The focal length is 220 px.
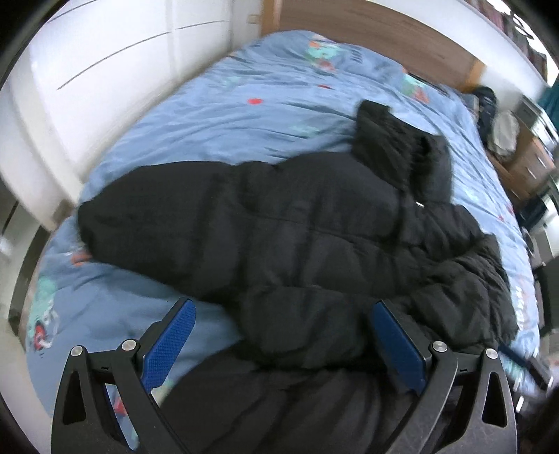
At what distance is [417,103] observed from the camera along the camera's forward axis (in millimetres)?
747

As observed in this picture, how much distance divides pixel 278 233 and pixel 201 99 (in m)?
0.58

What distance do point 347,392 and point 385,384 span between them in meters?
0.05

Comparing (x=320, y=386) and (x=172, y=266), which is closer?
(x=320, y=386)

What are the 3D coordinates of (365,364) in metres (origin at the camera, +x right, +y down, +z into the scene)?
(0.096, 0.143, 0.199)

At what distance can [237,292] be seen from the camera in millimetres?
243

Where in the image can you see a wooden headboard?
(367, 27)

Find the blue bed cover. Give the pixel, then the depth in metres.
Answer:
(244, 115), 0.504 metres

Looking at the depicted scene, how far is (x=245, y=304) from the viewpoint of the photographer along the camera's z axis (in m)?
0.23

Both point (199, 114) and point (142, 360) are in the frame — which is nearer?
point (142, 360)

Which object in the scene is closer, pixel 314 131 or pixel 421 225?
pixel 421 225

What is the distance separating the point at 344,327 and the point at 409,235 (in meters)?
0.18

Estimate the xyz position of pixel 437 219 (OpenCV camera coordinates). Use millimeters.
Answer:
(283, -33, 311)

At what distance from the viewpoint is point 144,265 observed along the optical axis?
9.94 inches

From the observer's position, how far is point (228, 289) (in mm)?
244

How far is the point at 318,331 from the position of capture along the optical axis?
0.21 meters

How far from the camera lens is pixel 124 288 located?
0.26m

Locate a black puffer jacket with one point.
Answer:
(314, 238)

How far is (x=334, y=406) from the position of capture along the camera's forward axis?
0.16 meters

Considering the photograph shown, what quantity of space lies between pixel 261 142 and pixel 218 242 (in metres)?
0.29
